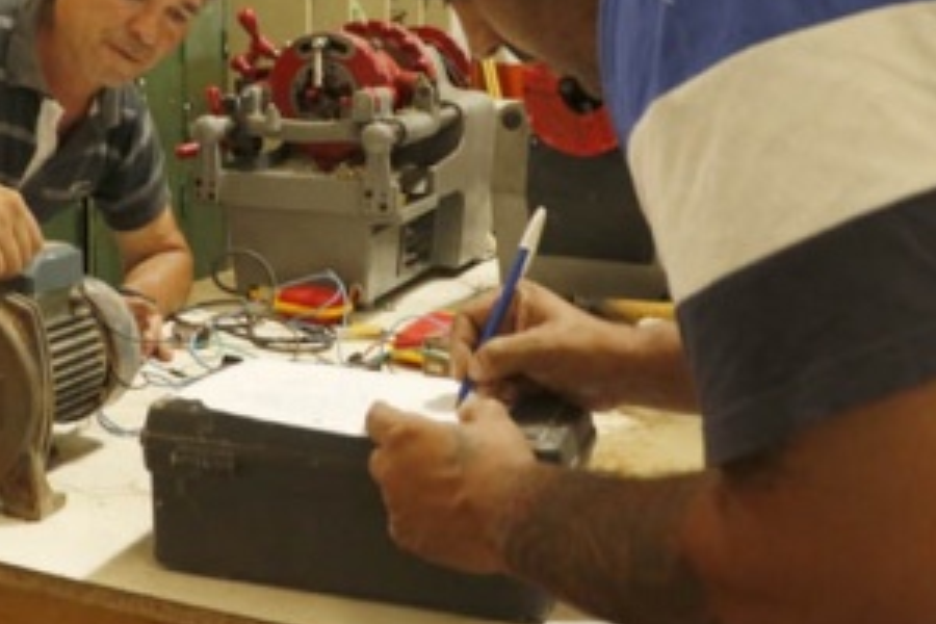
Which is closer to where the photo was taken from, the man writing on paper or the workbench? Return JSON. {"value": "man writing on paper"}
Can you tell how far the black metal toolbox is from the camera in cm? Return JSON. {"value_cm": 174}
